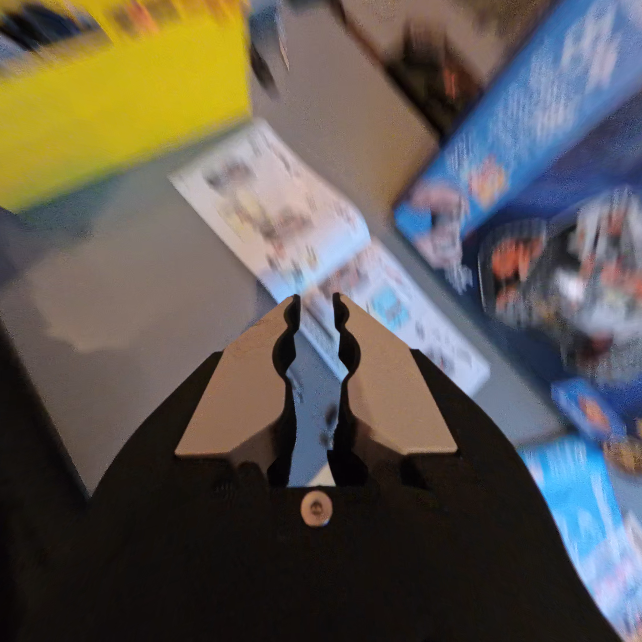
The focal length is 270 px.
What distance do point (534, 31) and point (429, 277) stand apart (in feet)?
0.602

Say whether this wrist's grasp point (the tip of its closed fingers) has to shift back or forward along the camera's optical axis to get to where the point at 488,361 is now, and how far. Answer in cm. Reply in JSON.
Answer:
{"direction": "forward", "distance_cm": 12.7}

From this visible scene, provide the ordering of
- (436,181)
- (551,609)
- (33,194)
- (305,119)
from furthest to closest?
(305,119), (33,194), (436,181), (551,609)

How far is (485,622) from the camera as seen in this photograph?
0.125ft

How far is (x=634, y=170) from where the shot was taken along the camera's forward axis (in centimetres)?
16.0

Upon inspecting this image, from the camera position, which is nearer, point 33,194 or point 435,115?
point 33,194

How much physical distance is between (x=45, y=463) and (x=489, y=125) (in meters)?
0.421

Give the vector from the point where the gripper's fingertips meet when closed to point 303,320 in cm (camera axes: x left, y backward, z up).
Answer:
(1.5, -11.0, -1.3)

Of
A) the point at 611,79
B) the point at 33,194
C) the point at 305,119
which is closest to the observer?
the point at 611,79

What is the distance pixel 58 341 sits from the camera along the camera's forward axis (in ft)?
0.799

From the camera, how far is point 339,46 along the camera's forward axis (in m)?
0.350

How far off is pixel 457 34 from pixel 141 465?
583 millimetres

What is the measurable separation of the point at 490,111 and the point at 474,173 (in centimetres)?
3.8

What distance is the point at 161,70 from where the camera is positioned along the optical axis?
22.6 centimetres

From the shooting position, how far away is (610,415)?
0.225m

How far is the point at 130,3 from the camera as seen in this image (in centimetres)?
31.7

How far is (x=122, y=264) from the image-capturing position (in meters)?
0.264

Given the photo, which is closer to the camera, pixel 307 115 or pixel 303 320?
pixel 303 320

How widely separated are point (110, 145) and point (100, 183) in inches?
1.66

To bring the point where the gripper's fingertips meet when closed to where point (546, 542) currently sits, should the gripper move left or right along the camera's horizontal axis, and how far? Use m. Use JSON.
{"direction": "right", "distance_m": 0.043}

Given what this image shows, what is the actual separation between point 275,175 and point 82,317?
0.783ft

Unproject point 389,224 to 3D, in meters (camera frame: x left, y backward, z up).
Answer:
(-0.077, -0.304, 0.109)

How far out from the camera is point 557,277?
208 millimetres

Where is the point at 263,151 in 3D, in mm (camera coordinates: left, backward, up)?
(65, -305, 192)

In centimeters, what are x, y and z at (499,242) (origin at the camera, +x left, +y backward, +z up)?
(-14.8, -22.4, 6.5)

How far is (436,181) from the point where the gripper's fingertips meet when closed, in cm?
17.1

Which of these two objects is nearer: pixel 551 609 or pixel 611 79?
pixel 551 609
